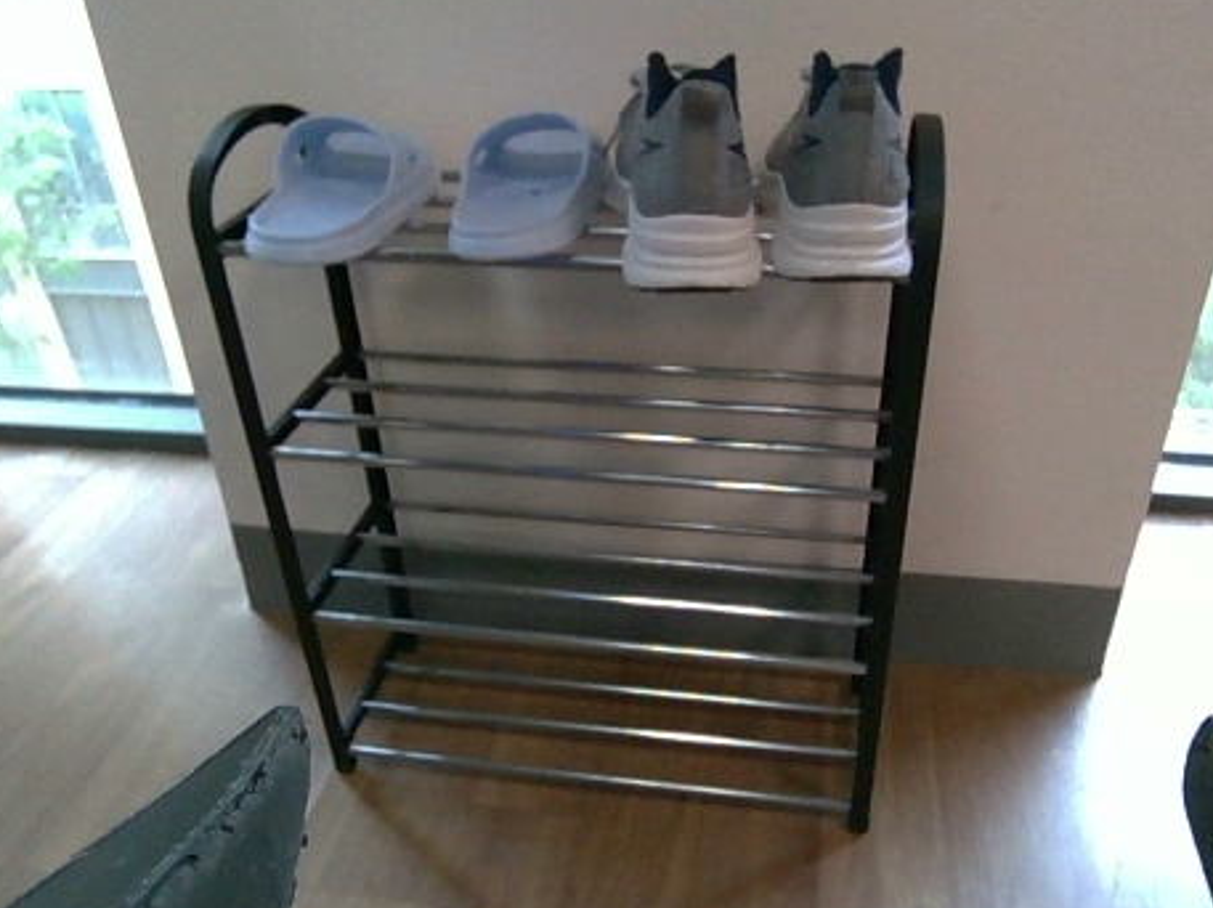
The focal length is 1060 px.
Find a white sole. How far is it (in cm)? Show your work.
Location: (675, 253)
Endpoints: (625, 248), (757, 248)
Size in pixels = 757 - 625 = 132 px
True size: about 8.0 cm
Depth = focal length * true size / size in pixels = 1060 * 8.0 / 132 = 64.2 cm
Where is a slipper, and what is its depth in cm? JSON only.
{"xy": [356, 176], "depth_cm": 74.2}
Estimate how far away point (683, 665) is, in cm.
107.6
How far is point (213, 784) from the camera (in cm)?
8.5
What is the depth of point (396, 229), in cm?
72.4
